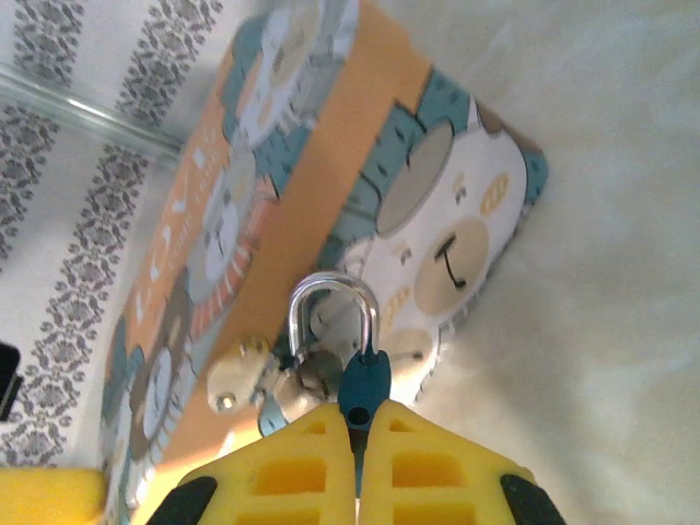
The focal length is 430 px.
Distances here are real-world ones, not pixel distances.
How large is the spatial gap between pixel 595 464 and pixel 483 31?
0.152m

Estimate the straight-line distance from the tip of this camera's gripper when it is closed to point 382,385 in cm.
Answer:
1.2

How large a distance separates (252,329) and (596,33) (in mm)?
128

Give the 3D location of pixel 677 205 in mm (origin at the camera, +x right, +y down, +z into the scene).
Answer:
(73, -14, 94)

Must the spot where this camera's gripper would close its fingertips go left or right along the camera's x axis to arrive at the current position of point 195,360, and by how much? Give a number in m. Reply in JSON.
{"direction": "left", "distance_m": 0.038}

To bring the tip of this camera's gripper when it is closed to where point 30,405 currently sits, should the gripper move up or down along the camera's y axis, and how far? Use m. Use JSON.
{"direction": "down", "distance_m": 0.147}

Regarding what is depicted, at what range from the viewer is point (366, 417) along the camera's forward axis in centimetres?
8.5

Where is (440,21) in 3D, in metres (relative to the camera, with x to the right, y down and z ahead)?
(0.040, -0.110, 0.191)

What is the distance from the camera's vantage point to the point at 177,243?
0.153m

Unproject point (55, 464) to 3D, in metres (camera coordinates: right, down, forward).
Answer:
(-0.390, 0.261, 0.562)

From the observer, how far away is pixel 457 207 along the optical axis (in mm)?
116

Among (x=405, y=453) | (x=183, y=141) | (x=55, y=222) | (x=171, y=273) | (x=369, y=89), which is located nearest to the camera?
(x=405, y=453)

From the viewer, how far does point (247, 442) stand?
11.3cm

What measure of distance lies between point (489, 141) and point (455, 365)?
6.6cm

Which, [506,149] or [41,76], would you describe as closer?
[506,149]

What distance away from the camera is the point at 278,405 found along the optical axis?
0.112 metres

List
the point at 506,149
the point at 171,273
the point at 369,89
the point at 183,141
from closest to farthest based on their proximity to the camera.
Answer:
the point at 369,89 → the point at 506,149 → the point at 171,273 → the point at 183,141

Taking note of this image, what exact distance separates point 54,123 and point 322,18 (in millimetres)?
742

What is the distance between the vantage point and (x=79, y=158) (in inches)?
26.48

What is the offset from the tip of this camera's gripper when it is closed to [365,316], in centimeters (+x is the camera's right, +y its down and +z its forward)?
(0.3, -2.4, 0.5)

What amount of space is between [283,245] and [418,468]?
53 millimetres

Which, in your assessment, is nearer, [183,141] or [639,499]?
[639,499]

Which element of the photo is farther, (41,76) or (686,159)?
(41,76)

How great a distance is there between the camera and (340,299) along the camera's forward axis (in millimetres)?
111

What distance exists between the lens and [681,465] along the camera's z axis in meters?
0.081

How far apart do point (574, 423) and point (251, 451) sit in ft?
0.243

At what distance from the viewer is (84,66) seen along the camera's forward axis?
24.05 inches
